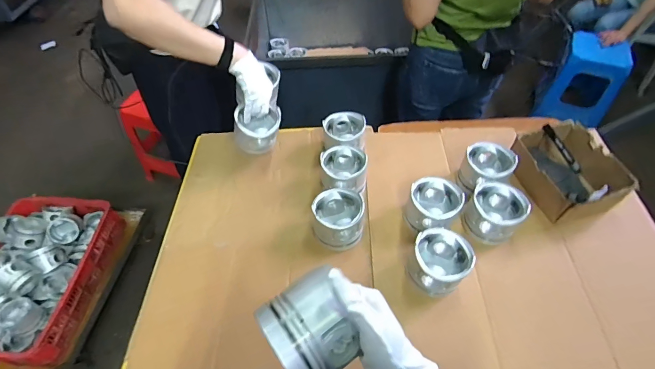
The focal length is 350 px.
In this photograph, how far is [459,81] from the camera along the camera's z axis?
1.053 meters

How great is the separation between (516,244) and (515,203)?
3.44 inches

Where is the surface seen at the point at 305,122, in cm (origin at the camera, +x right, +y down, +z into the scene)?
(-9.2, -25.5, 143.4)

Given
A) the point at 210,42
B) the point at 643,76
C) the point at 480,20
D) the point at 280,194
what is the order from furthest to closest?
the point at 643,76 → the point at 480,20 → the point at 280,194 → the point at 210,42

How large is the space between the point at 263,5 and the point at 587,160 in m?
1.647

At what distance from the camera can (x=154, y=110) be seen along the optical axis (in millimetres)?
1018

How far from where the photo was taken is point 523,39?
3.243 ft

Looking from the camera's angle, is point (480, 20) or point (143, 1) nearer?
point (143, 1)

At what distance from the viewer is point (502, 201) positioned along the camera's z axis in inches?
28.74

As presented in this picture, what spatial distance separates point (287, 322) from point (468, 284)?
44.3 cm

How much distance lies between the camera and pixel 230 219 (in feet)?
2.565

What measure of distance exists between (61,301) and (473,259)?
134.2cm

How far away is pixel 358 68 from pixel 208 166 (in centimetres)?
71.3

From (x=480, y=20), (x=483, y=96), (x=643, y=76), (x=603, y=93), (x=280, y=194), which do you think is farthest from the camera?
(x=643, y=76)

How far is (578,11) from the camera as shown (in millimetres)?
1736

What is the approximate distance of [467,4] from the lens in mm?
930

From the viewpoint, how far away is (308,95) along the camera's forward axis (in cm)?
138.0

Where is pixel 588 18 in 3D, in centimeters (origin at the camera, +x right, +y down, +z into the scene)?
(134.1, -85.3, 179.5)

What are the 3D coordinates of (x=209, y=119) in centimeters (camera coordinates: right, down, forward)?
(-35.2, -19.5, 104.6)

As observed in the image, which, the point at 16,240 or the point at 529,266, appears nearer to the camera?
the point at 529,266

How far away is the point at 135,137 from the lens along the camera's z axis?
169.0 cm

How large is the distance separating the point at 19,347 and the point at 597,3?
2873 mm

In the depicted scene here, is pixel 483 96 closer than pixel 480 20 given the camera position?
No
